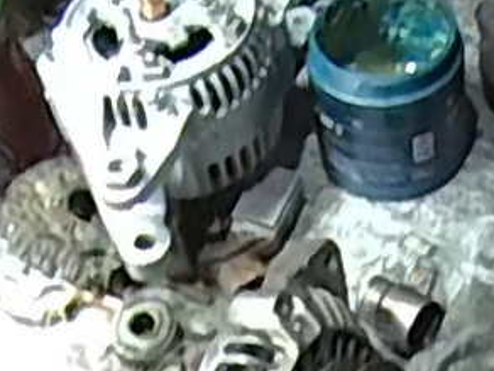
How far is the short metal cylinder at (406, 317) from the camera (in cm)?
58.2
